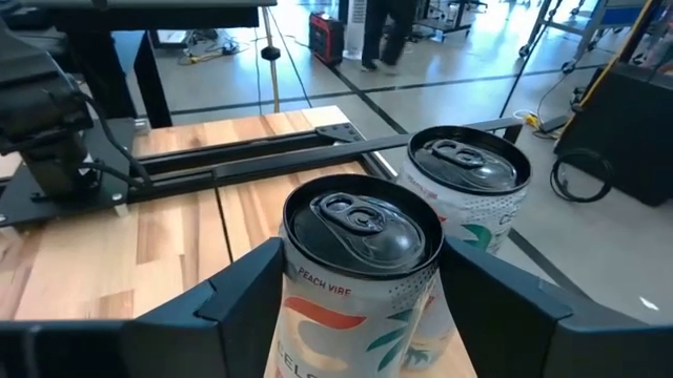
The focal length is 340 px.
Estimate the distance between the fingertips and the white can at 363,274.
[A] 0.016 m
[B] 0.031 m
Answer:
A
